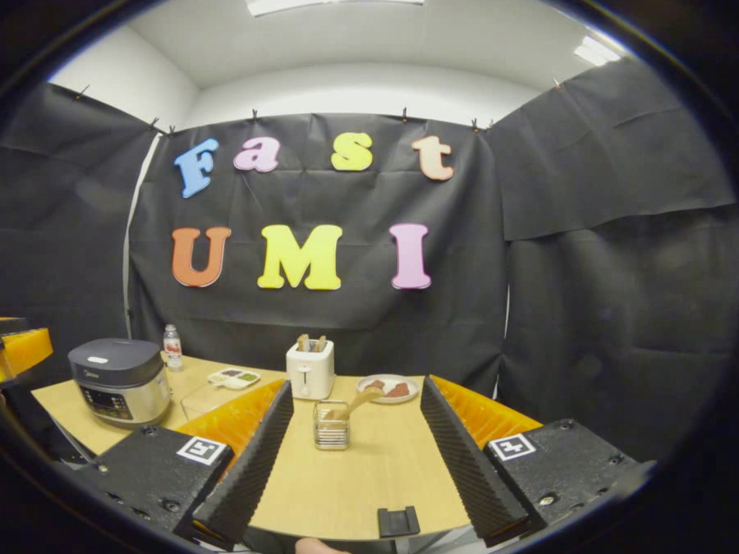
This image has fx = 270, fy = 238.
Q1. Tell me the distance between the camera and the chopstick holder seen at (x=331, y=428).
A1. 46.2 centimetres

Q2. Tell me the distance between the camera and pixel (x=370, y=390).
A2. 45.1 centimetres

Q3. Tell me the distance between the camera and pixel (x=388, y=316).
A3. 107.6 centimetres

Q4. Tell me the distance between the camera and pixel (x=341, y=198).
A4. 115.9 centimetres

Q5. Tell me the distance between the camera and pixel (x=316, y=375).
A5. 70.6 centimetres

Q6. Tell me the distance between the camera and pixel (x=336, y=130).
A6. 120.4 centimetres

